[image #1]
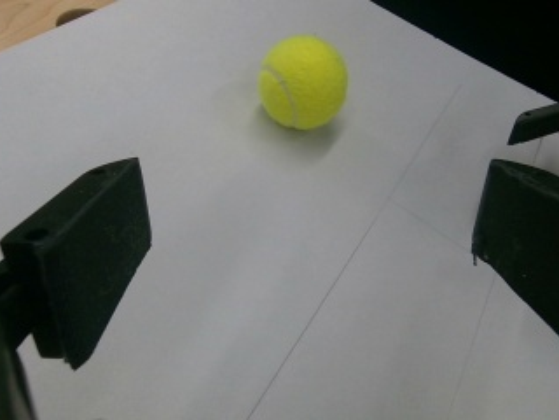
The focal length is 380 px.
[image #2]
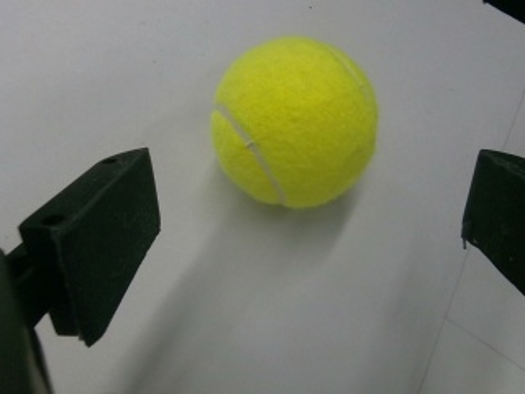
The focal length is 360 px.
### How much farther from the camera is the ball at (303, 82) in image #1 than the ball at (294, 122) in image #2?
14.2 centimeters

